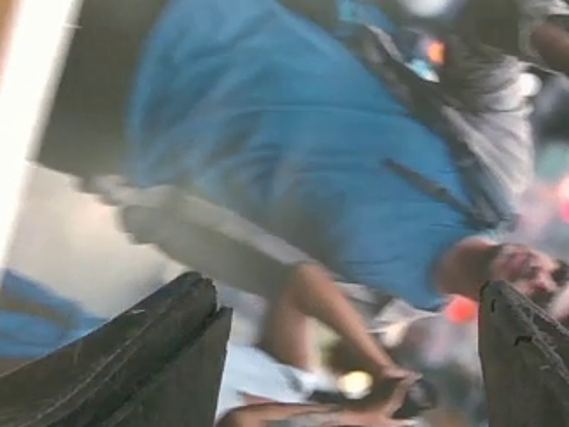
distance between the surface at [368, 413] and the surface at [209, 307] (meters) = 0.179
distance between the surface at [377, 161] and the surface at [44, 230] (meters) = 0.118
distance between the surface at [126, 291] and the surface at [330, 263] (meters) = 0.076
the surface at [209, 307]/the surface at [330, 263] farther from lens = surface at [330, 263]
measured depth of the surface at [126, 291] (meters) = 0.288
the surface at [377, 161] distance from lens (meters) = 0.270
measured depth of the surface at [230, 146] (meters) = 0.272
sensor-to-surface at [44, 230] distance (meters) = 0.272
